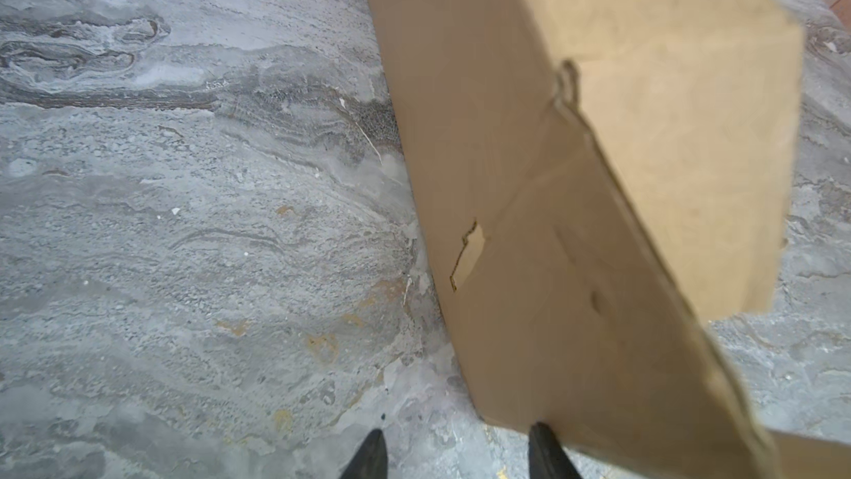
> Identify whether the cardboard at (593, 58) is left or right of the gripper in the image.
right
